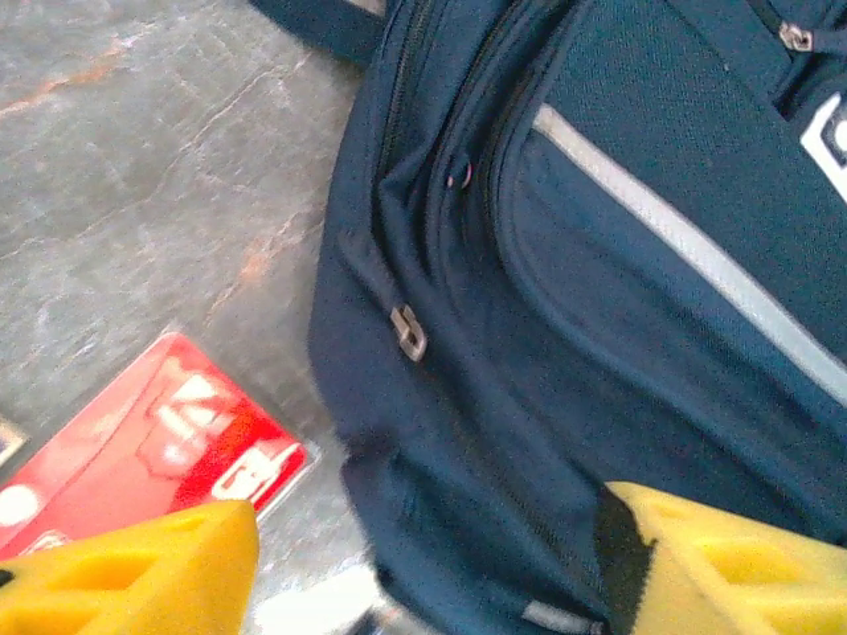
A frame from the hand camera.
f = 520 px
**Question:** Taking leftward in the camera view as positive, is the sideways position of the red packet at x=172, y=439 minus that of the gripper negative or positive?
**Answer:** positive

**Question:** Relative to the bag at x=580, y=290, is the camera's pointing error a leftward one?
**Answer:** yes

